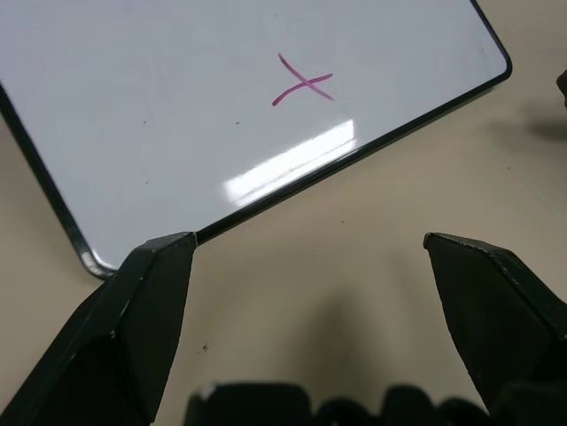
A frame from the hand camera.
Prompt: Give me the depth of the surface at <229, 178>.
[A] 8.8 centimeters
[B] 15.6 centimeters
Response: B

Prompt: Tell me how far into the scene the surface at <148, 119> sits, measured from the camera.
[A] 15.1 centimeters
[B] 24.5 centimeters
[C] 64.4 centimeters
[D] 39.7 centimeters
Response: A

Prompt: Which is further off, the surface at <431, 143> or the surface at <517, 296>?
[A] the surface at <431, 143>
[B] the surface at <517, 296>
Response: A

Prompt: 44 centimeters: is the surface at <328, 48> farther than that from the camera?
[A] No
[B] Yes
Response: A

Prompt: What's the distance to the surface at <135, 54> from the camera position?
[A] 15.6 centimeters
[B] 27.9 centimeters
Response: A

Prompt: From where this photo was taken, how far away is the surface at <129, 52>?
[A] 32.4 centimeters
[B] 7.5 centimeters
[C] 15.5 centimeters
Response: C

